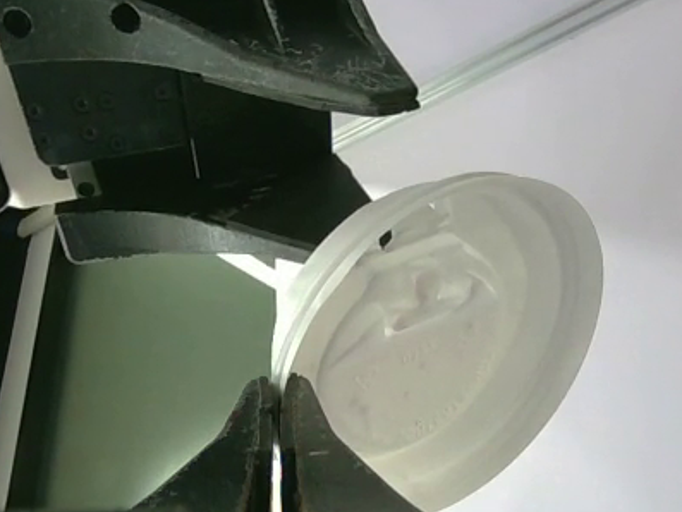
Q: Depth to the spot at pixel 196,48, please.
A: 18 cm, roughly.
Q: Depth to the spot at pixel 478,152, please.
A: 104 cm, roughly.
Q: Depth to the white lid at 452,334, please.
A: 17 cm, roughly.
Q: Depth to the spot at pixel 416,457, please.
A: 18 cm, roughly.
